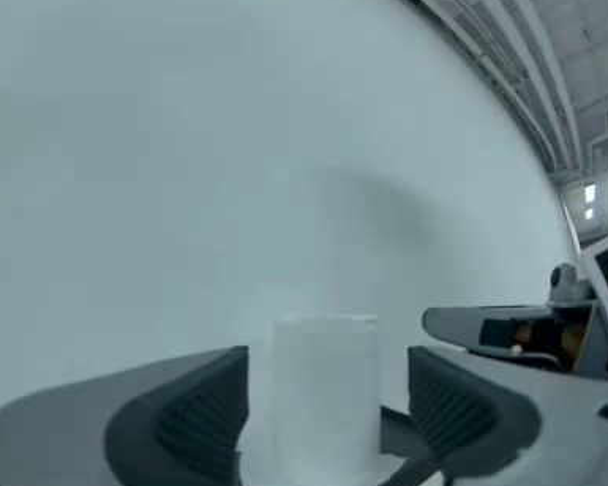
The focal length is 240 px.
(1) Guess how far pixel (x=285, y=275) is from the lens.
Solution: Roughly 20.0 cm.
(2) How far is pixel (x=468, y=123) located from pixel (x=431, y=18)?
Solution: Roughly 108.6 cm.
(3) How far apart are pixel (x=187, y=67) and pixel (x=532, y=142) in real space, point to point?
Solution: Roughly 307.0 cm.
